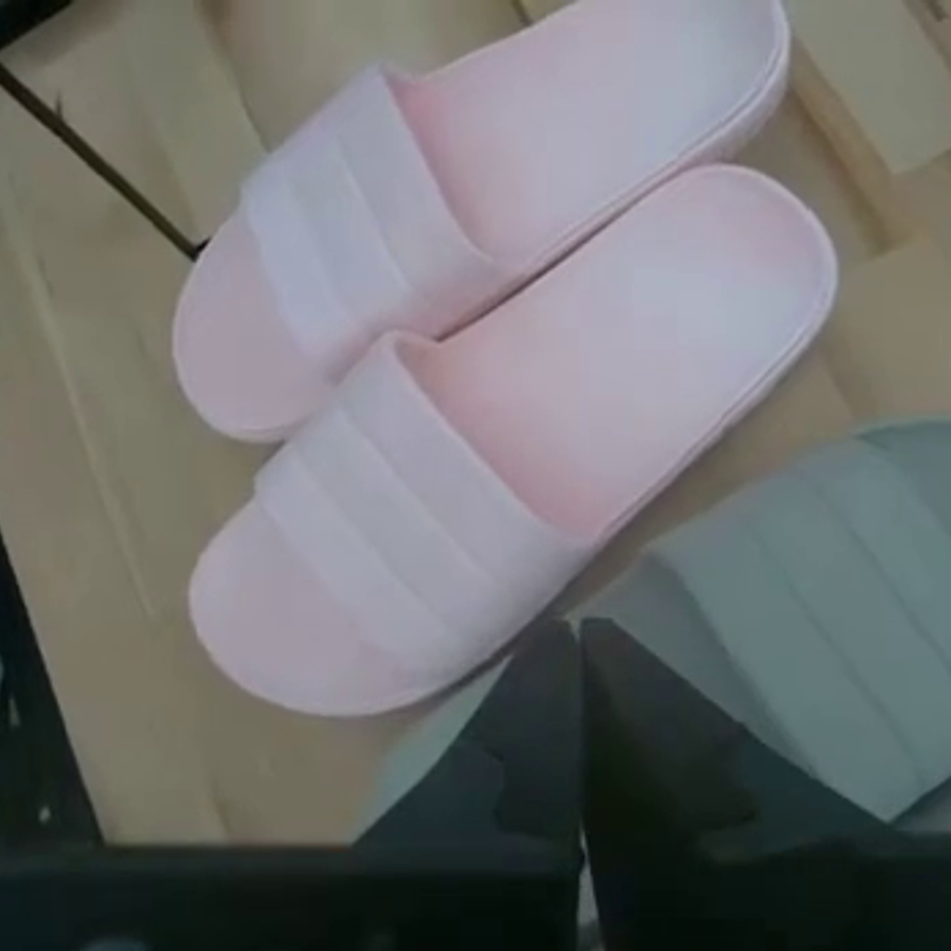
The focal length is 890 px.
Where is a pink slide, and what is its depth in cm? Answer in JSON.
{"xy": [463, 168], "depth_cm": 31.6}
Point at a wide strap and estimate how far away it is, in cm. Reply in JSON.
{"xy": [373, 260], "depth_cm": 29.5}
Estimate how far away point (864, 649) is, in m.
0.240
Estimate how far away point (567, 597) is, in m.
0.320
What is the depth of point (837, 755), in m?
0.232
